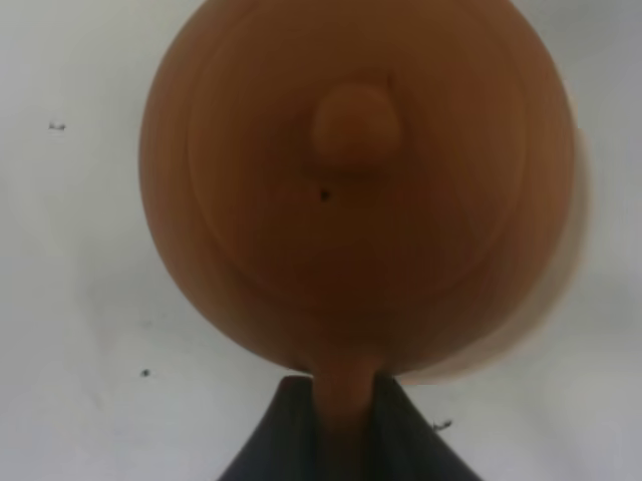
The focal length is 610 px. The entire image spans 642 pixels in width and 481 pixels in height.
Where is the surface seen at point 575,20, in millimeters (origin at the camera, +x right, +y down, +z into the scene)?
(68, -59, 165)

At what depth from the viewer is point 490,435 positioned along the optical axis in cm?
17.7

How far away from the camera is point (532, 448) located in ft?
0.576

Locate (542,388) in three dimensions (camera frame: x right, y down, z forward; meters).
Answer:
(0.063, 0.042, 0.174)

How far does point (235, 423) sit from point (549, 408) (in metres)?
0.091

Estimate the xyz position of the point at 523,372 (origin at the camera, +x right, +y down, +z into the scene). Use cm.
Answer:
(5.8, 3.8, 17.4)

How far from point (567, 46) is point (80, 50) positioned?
13.1 centimetres

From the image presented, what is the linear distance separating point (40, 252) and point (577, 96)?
16.0 centimetres

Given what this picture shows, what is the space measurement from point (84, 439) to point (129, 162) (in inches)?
3.40

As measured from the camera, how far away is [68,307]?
0.186 meters

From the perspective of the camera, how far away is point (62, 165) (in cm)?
17.5

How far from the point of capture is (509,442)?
6.95 inches

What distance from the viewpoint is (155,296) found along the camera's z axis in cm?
18.1

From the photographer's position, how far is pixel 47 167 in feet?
0.573

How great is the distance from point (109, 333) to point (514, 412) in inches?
4.76

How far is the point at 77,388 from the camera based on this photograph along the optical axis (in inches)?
7.41

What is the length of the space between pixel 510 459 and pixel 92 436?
125 mm

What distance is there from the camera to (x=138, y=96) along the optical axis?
0.559 feet
